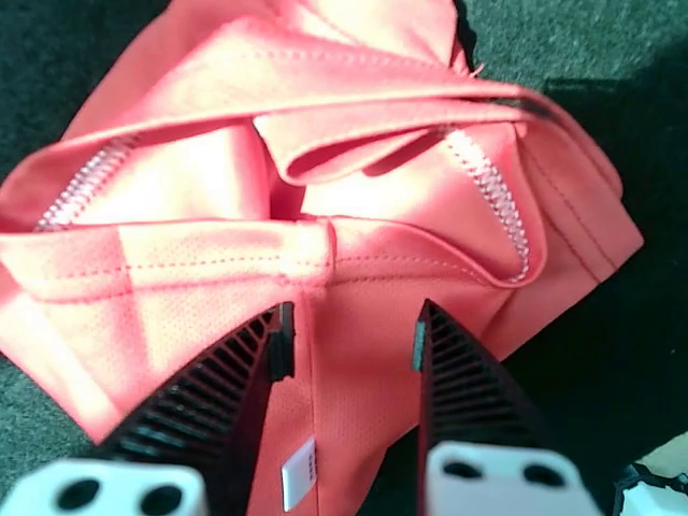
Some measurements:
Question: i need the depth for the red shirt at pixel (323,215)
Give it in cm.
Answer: Approx. 14 centimetres

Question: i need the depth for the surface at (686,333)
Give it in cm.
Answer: Approx. 17 centimetres

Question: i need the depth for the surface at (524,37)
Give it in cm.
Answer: Approx. 13 centimetres

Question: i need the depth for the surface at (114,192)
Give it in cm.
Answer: Approx. 13 centimetres

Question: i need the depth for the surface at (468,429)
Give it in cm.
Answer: Approx. 9 centimetres

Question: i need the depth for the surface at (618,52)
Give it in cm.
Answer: Approx. 13 centimetres

